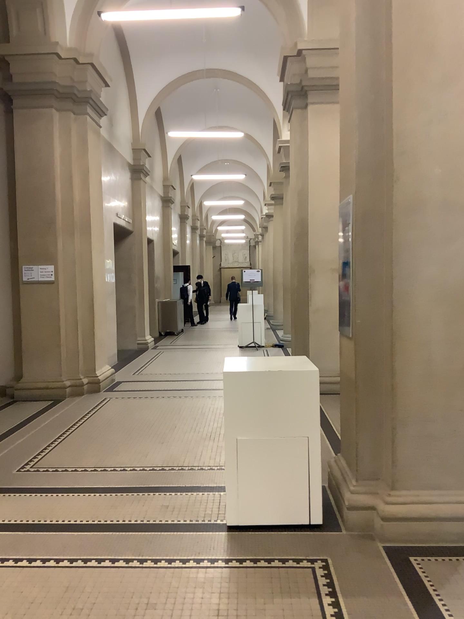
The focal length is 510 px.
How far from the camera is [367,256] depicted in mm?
3193

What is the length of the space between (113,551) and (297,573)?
3.45ft

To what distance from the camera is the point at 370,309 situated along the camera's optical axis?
323 cm

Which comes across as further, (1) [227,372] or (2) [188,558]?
(1) [227,372]

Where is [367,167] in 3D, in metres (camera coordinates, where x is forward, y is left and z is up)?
(3.13, -0.83, 0.83)

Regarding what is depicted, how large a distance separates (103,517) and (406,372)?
7.05 feet

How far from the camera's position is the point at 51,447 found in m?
4.75

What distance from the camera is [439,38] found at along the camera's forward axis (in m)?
2.96

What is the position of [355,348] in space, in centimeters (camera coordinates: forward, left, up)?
(333, -81, -29)

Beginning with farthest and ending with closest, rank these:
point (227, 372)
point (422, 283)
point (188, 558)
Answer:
point (227, 372), point (422, 283), point (188, 558)

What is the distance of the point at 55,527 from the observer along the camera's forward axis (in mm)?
3248

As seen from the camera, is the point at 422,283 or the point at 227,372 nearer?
the point at 422,283

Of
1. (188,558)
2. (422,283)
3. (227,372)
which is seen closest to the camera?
(188,558)

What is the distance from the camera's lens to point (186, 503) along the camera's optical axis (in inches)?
140

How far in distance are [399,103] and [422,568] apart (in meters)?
2.59

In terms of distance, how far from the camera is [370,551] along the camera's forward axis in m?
2.90

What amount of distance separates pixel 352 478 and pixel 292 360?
0.84m

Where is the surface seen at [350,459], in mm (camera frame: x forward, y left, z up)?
(3361, -782, -1025)

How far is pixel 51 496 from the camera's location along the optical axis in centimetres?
374

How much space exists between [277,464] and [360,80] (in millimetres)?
2414

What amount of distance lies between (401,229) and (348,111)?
810 millimetres

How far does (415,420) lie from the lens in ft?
10.1

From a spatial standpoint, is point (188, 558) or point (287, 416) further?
point (287, 416)
